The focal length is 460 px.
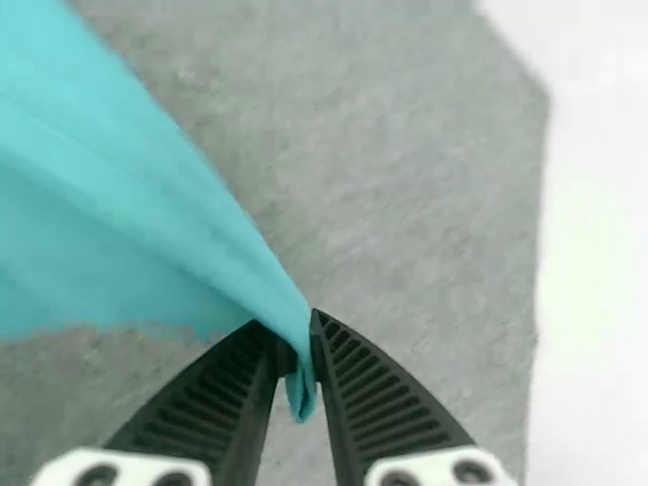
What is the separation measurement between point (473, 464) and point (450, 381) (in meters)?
0.320

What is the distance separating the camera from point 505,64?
49.3cm

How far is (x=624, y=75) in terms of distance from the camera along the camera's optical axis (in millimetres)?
495

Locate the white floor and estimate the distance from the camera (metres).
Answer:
(598,203), 0.500 metres

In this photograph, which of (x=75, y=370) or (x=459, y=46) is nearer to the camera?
(x=75, y=370)

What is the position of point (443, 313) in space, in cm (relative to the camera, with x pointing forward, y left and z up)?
(37.9, -9.1, -5.8)

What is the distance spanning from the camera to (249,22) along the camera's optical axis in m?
0.275

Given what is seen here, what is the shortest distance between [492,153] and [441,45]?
0.383 feet

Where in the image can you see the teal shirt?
(111, 224)

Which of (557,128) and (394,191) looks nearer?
(394,191)

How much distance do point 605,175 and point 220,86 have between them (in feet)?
1.425

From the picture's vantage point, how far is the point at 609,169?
1.639 ft

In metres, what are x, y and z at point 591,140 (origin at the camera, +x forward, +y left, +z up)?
(0.516, -0.290, 0.117)

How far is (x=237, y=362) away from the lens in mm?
106

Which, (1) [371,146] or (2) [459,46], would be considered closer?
(1) [371,146]

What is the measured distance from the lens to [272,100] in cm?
28.2

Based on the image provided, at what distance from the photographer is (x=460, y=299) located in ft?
1.302

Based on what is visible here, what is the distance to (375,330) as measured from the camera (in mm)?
325

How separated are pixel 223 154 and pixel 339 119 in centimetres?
9.8
